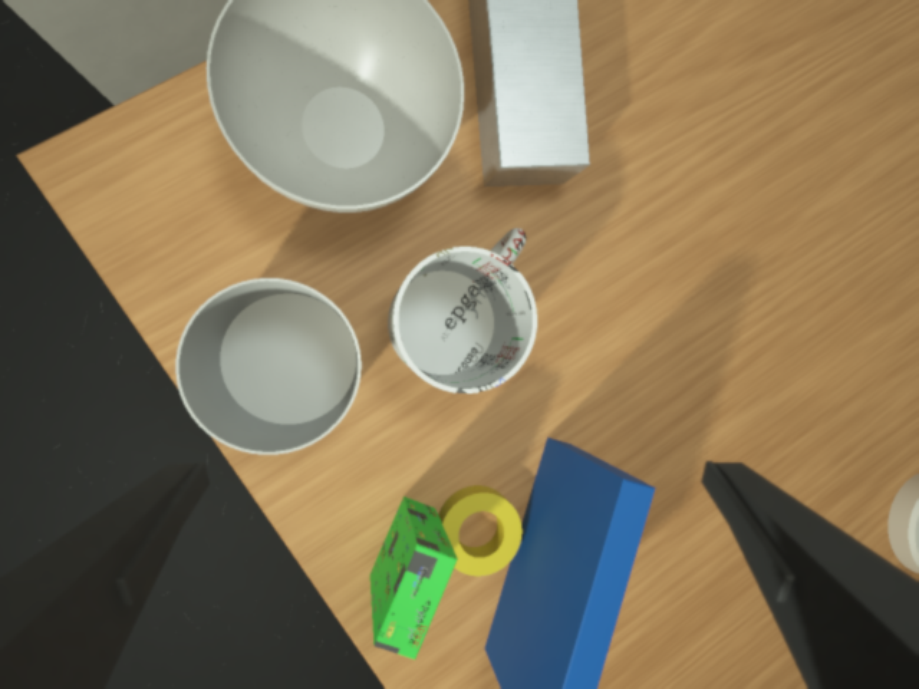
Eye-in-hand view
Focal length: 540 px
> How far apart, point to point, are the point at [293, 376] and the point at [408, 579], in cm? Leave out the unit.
14.8
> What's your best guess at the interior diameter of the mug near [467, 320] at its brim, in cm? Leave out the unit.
7.5
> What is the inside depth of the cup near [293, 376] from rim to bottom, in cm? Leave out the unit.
7.9
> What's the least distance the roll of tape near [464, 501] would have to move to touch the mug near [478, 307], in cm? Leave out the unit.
7.9
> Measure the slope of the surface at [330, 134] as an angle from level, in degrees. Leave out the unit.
0
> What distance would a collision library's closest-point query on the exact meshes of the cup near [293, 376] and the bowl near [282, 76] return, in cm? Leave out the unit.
4.4
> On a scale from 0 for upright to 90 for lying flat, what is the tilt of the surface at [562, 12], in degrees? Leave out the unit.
90
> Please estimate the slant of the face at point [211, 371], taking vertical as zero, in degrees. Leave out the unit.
1
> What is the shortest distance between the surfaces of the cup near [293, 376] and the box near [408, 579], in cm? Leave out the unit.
7.6
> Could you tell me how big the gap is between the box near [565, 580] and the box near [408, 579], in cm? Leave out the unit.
6.5
